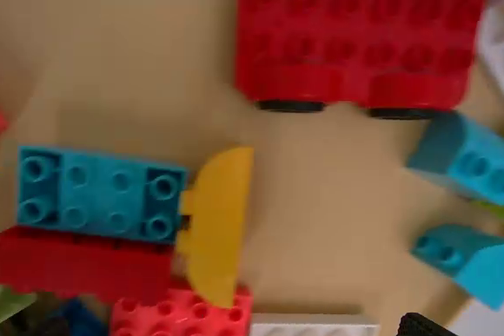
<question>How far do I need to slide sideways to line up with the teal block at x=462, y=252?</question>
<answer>right: 4.0 in</answer>
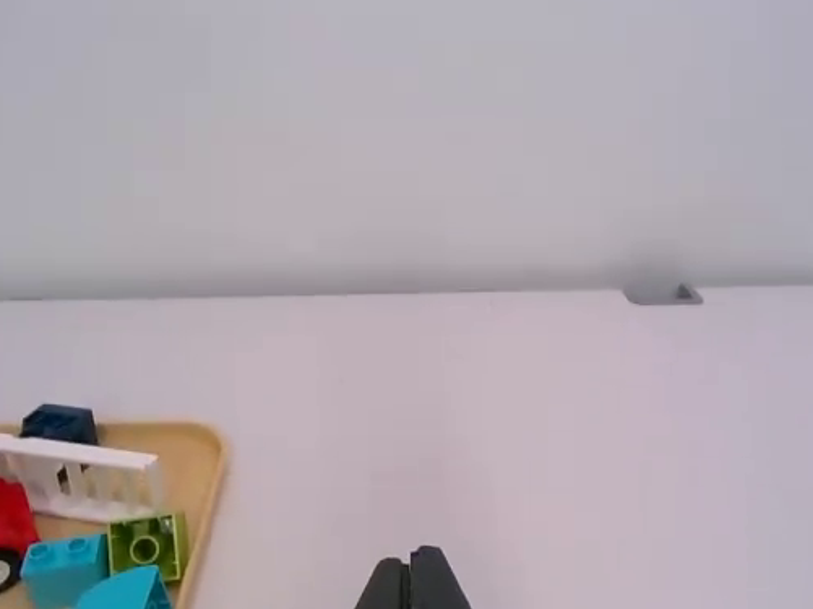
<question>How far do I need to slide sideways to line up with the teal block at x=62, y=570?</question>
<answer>left: 6.1 in</answer>
